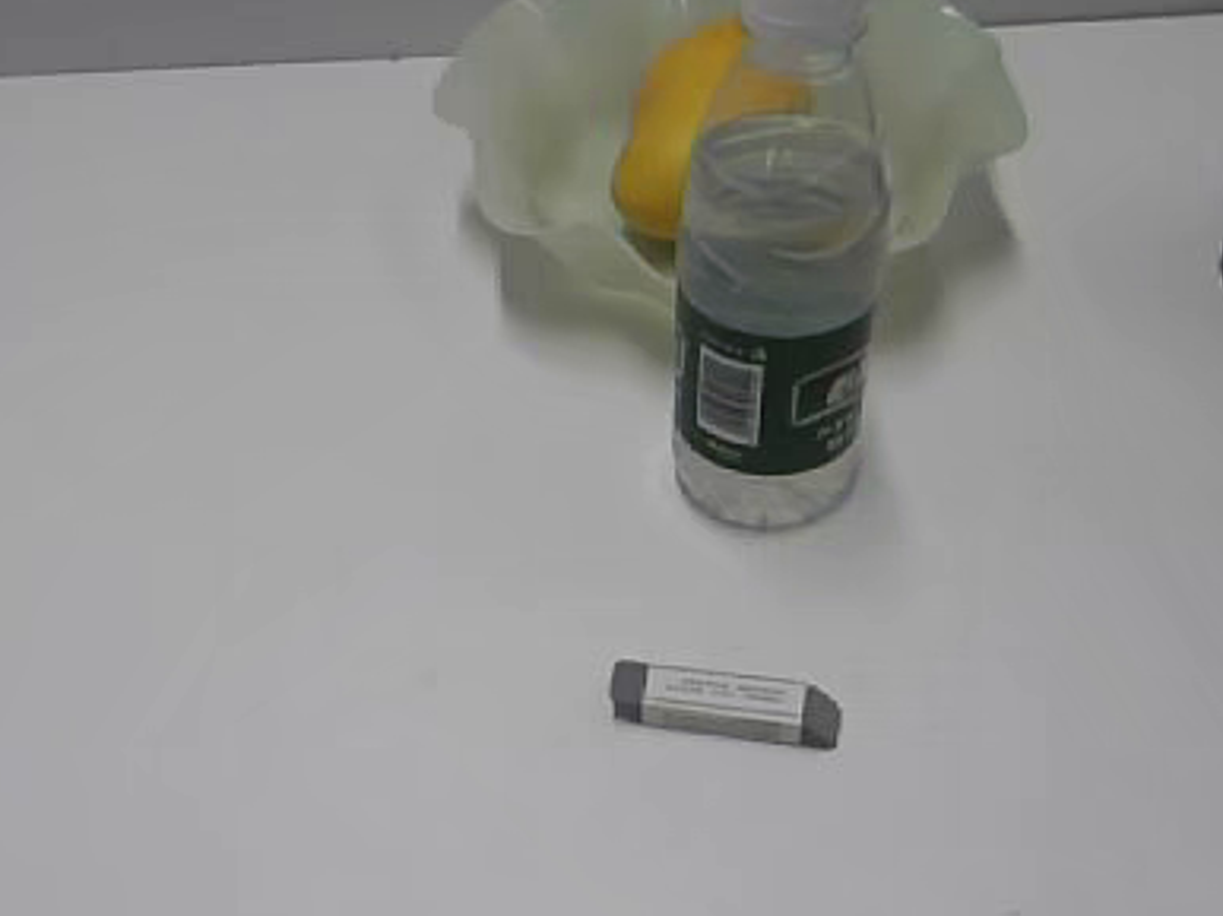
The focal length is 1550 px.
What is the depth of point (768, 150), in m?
0.408
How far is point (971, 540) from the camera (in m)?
0.487
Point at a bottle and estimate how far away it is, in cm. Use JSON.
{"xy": [784, 204], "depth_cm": 41.1}
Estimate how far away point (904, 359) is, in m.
0.545
